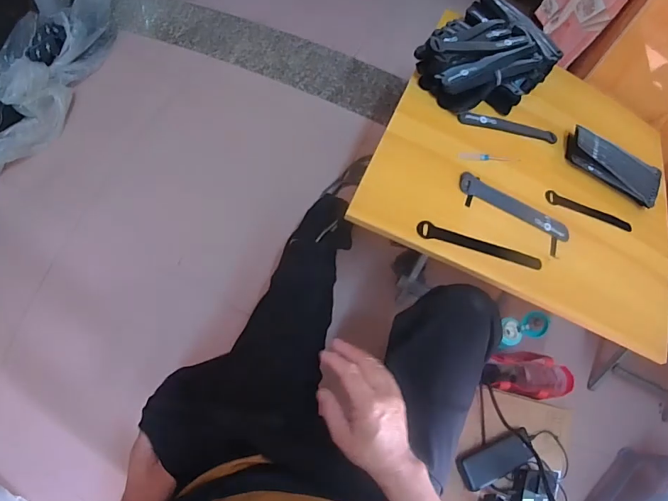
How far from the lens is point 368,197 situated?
1.989ft

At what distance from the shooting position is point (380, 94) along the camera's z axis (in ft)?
4.444

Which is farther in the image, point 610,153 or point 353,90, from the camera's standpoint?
point 353,90

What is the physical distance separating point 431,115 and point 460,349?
15.02 inches

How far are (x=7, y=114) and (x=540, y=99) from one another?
1.445 m

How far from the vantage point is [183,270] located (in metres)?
1.047

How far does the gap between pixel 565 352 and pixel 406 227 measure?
800mm

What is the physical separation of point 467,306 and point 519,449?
0.414 m

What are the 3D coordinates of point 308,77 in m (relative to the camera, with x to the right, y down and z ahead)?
(-0.087, -0.550, 1.325)

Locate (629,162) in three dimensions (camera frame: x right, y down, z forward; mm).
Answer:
(539, -167, 662)

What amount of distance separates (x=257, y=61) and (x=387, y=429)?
1.250 metres

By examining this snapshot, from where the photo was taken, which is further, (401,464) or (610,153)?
(610,153)

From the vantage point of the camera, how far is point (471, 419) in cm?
75.2

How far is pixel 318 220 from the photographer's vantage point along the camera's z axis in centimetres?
88.6

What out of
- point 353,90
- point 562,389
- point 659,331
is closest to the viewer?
point 659,331

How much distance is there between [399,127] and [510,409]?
1.824 feet

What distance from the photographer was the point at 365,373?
1.503 feet

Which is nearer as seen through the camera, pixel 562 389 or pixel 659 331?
pixel 659 331

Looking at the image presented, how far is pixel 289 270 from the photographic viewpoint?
775mm

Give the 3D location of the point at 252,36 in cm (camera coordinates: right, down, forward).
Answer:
(-29.2, -74.0, 137.4)

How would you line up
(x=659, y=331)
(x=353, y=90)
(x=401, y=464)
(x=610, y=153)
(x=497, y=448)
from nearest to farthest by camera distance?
(x=401, y=464), (x=659, y=331), (x=610, y=153), (x=497, y=448), (x=353, y=90)

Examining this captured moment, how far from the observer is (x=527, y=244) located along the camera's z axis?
0.613 metres

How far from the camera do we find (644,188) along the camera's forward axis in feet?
2.137
